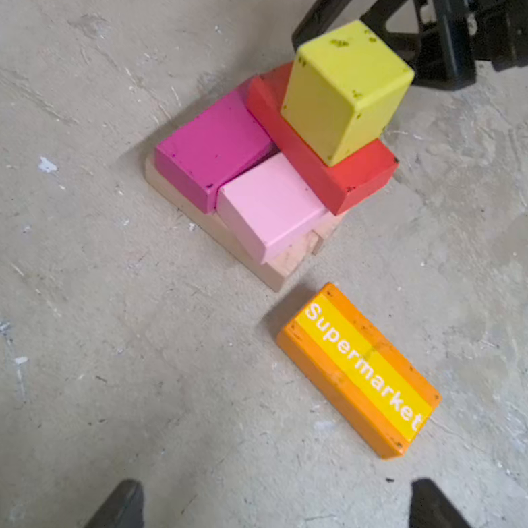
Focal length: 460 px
After rotating the image 180 degrees, is the orange block at pixel (x=357, y=369) on the right or left of the pink block at pixel (x=269, y=206)?
Answer:
left
Which horizontal direction in the image must a gripper holding the orange block at pixel (x=357, y=369) go to deliver it to the magenta block at pixel (x=210, y=148), right or left?
Answer:
left
Seen by the camera, which item is not farther right, the magenta block at pixel (x=210, y=148) or the red block at pixel (x=361, y=177)?
Answer:
the magenta block
In a horizontally flipped, selfie-style version of this photo, is the red block at pixel (x=361, y=177) on the left or right?
Answer:
left
